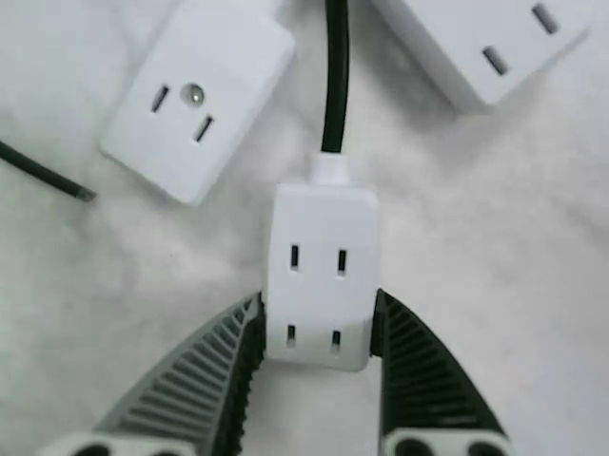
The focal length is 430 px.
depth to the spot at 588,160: 10.2 cm
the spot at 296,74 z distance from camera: 10.2 cm
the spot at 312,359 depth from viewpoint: 11.3 cm
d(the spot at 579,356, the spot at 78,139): 14.6 cm
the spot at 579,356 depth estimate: 11.9 cm
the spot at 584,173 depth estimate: 10.3 cm
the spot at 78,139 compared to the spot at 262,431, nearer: the spot at 78,139
